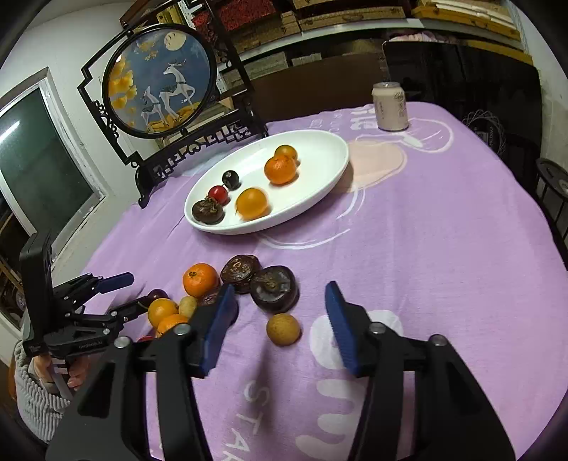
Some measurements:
For this image, determine the depth of the small tan fruit at pixel (283, 329).
Answer:
14.5 cm
For this image, determine the depth of the spot at (245, 366).
Answer:
14.8 cm
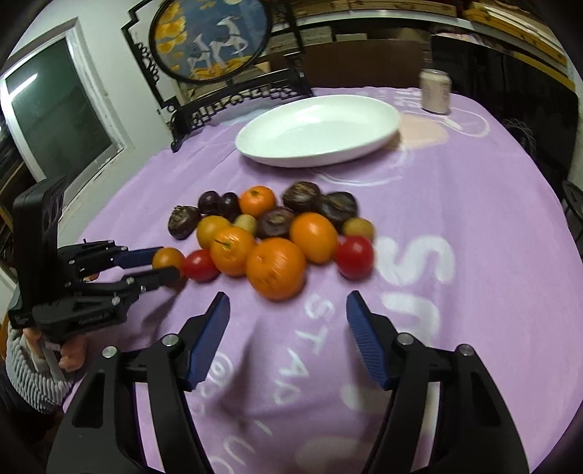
For this image, determine the depth of the spot at (168, 93).
Answer:
112.6 cm
For this image, determine the depth of the big mandarin at pixel (276, 268).
Answer:
14.7 cm
